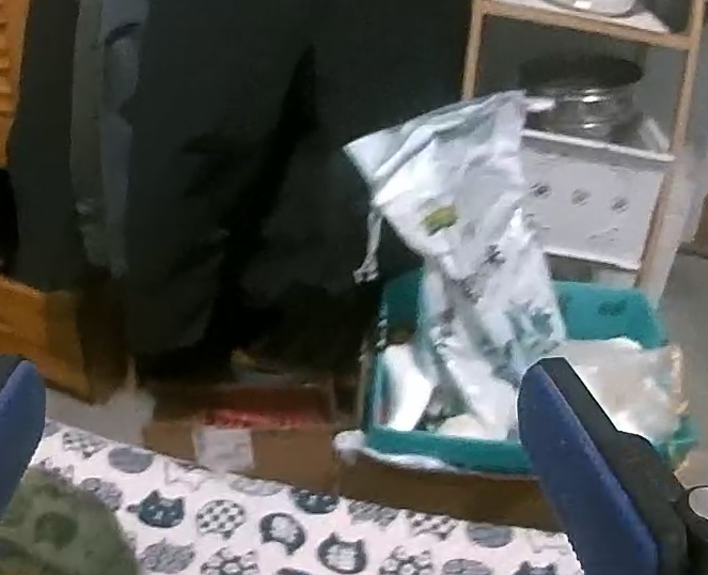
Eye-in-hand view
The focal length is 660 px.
[request] Is it the case that point <257, 118> is closer to the camera than point <272, 230>? (Y/N)
[reply] Y
[request] Depth check: which is nearer the camera, the plate at <98, 558> or point <381, 90>? Tell me briefly.
[reply] The plate at <98, 558>, I think.
[request] farther from camera: point <636, 115> or point <288, 572>? Answer in a sentence.
[reply] The more distant is point <636, 115>.
[request] Would you say point <588, 25> is behind point <32, 358>, depth-wise, from the camera's view? (Y/N)
[reply] N
[request] Give the 3D distance separating point <381, 90> and the plate at <98, 558>. (Unit: centimeters) Answer in a sentence.
[reply] I'd say 53.0 cm.
